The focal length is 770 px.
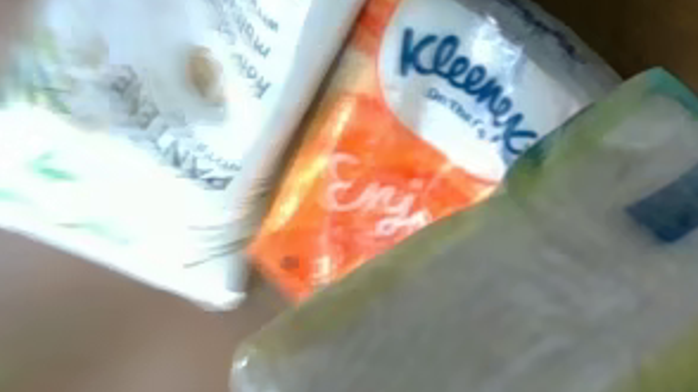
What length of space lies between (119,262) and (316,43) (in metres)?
0.082

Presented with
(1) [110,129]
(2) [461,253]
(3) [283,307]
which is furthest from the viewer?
(3) [283,307]

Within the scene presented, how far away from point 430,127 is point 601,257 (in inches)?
2.66

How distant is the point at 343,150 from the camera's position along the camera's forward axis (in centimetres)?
14.4

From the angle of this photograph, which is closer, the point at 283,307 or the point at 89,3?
the point at 89,3

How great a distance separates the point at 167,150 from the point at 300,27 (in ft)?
0.136

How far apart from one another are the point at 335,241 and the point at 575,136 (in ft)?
0.272

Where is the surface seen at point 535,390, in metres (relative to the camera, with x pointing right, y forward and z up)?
(0.015, 0.061, -0.016)

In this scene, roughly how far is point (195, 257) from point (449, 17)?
0.291 ft

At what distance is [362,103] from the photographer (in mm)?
138

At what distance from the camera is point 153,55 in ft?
0.498

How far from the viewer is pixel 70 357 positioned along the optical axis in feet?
0.916

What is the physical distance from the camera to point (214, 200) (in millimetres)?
162

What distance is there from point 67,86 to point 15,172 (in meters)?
0.028

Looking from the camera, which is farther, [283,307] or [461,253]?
[283,307]

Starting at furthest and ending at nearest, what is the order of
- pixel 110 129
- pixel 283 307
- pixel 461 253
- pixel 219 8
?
pixel 283 307 → pixel 110 129 → pixel 219 8 → pixel 461 253

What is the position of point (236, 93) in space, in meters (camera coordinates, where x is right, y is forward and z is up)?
(-0.019, 0.145, 0.018)

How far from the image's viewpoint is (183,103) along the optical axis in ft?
0.496

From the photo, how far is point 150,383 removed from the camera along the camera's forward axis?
0.257 metres

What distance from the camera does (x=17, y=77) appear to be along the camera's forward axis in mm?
172

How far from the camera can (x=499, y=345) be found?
64 millimetres

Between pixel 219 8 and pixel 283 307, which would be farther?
pixel 283 307

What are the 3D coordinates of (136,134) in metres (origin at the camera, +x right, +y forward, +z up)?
(-0.040, 0.158, 0.012)
